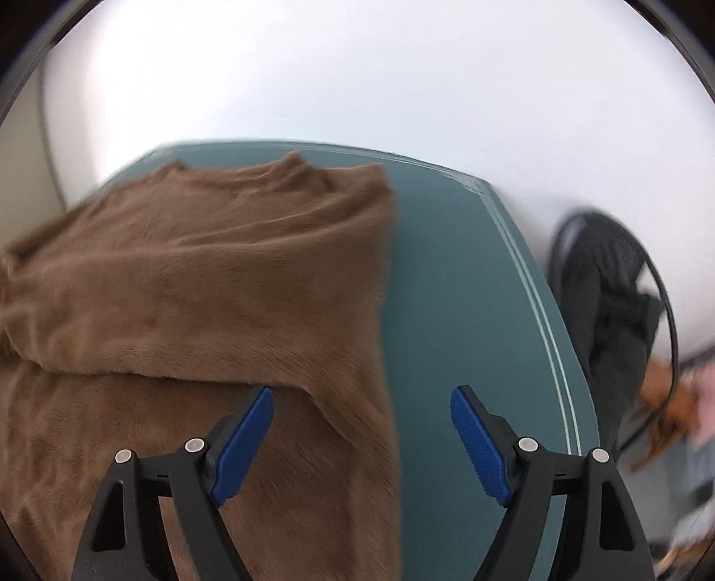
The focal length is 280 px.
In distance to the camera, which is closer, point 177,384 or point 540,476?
point 540,476

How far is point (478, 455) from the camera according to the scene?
0.073 meters

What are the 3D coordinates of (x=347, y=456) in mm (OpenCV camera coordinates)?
(-7, 77, 127)

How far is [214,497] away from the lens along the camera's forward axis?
49 mm

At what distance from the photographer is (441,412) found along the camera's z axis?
156 millimetres

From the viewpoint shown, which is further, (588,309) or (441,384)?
(588,309)

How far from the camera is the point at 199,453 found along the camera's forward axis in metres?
0.061

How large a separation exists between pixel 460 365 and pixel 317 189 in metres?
0.224

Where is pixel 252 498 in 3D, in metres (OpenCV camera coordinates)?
(-0.053, 0.094, 0.103)

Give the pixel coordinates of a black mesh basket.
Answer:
[617,291]

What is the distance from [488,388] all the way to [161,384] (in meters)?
0.212

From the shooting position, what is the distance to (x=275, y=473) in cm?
11.5

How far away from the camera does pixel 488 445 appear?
70mm

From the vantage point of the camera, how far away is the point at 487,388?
0.558ft

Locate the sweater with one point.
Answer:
(201, 277)

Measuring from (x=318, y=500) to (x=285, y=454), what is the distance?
29 millimetres

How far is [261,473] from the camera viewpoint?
0.372 ft

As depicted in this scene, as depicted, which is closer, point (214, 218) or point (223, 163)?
point (214, 218)

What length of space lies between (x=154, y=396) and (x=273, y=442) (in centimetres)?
7.9
